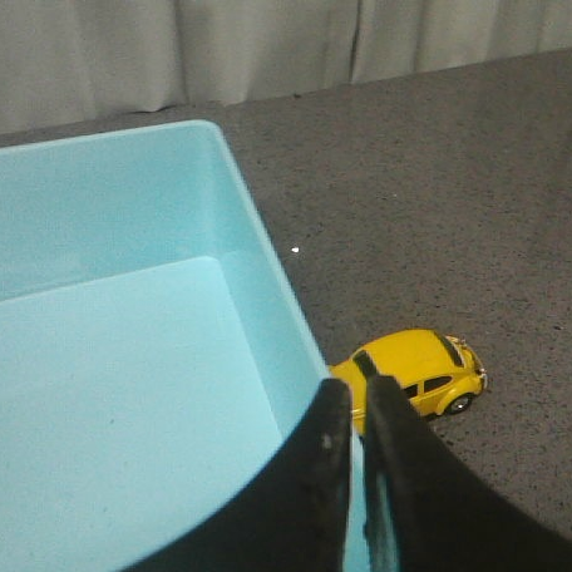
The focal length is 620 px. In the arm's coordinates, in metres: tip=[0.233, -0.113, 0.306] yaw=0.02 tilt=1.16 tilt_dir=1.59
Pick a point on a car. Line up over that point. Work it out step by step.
Car: pixel (438, 370)
Where the gripper would land: below the image
Gap right in the image ≈ 0.051 m
Gap up in the image ≈ 0.146 m
Image right, in the arm's axes = (cos(yaw), sin(yaw)) = (cos(0.02), sin(0.02)) = (1.000, 0.020)
Image up, in the arm's axes = (-sin(yaw), cos(yaw)) = (-0.020, 1.000)
Move = gap right × image right + gap up × image up = 0.051 × (1.000, 0.020) + 0.146 × (-0.020, 1.000) = (0.048, 0.147) m
Target = tip + move = (0.233, -0.113) + (0.048, 0.147) = (0.281, 0.034) m
Length of the move = √(0.048² + 0.147²) = 0.155 m
Already lined up (within 0.02 m)? 0.155 ≥ 0.02, so no
